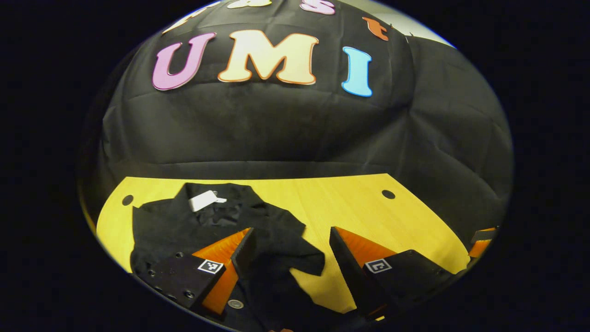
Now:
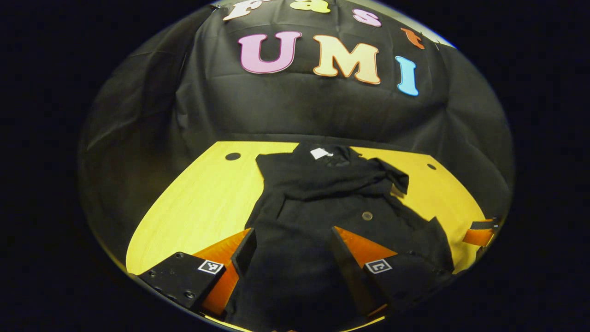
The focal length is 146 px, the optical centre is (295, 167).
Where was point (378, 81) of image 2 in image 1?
[312, 80]
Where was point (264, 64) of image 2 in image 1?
[170, 77]
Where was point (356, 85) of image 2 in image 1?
[280, 89]
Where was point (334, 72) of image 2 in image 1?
[247, 74]
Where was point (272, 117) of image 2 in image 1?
[179, 142]
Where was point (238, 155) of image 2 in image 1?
[132, 198]
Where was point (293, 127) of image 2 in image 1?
[204, 153]
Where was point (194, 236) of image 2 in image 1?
out of view
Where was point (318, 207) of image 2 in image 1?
hidden
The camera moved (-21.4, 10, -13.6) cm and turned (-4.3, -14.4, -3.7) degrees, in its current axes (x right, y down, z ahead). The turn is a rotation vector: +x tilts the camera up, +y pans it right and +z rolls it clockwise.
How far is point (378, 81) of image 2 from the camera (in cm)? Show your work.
Same point in image 1: (312, 80)
Lens distortion: too large to triangulate
Estimated depth ≈ 49.9 cm
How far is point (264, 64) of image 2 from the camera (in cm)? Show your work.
Same point in image 1: (170, 77)
Lens distortion: too large to triangulate
Estimated depth ≈ 49.4 cm
